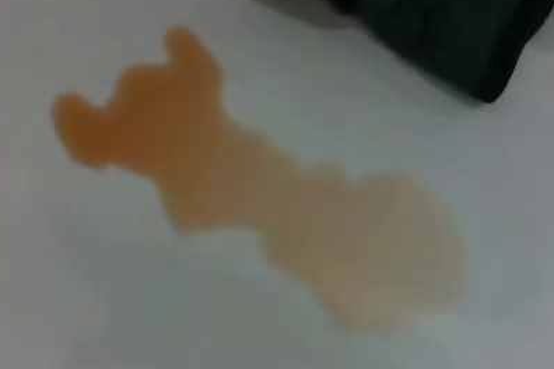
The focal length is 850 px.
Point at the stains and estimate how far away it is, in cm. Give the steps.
Location: (249, 206)
Edges: (118, 85), (442, 304)
Apparent size = sqrt((442 - 118)^2 + (304 - 85)^2) = 391 px
True size ≈ 12.1 cm
Distance from the camera = focal length * true size / apparent size = 850 * 12.1 / 391 = 26.3 cm
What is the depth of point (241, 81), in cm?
27.2
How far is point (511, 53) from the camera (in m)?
0.294
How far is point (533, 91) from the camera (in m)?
0.302
